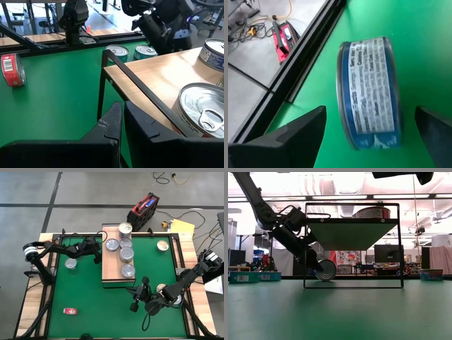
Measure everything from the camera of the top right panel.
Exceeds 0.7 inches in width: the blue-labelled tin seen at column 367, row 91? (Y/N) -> Y.
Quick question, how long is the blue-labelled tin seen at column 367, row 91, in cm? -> ~7.9 centimeters.
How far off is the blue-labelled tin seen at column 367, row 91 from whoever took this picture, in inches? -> ~3.7 inches.
